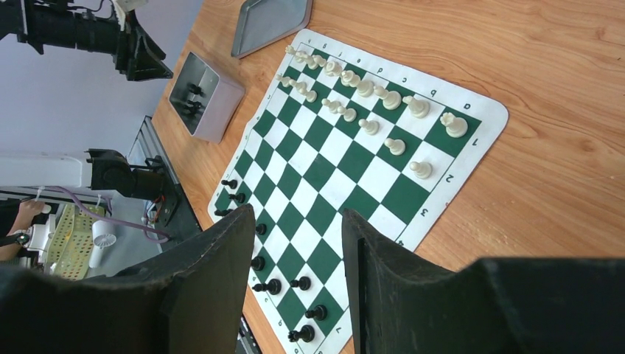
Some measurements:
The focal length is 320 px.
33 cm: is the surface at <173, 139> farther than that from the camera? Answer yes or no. Yes
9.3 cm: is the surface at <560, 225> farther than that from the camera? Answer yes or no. Yes
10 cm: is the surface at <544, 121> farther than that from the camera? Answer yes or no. Yes
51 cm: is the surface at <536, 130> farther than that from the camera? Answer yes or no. No
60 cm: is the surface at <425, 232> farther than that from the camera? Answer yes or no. No
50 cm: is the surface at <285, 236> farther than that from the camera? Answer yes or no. No
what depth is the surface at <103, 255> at 87.7 cm
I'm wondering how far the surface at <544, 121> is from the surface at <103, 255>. 102.3 cm
